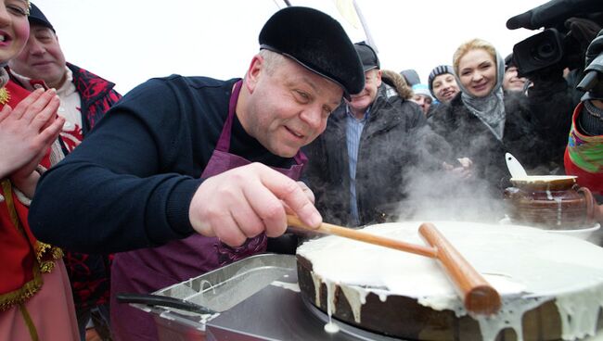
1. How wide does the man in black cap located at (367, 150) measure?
About 0.53 meters
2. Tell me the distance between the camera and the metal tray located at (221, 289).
About 0.87 meters
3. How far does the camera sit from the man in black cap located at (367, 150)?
About 1.94 meters
